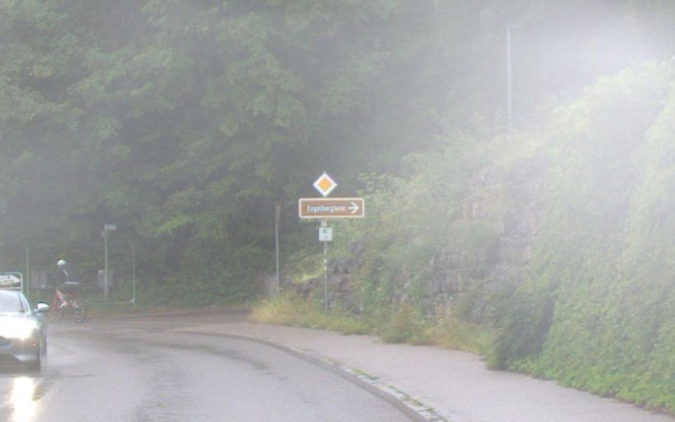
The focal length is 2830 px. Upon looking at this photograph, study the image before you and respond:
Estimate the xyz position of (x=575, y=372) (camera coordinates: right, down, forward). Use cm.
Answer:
(278, 186, 3297)

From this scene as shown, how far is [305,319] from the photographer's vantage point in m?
68.0

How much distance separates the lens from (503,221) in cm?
4541

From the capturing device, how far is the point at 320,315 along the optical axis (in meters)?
67.2

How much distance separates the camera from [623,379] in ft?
96.4

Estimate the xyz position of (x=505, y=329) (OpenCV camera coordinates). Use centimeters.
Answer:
(261, 184, 4417)

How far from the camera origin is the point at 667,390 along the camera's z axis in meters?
27.0

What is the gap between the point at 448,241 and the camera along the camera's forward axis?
5327 centimetres

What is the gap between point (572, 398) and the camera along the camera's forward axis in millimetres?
28507

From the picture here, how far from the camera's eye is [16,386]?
145ft

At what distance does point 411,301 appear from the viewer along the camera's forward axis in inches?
2296
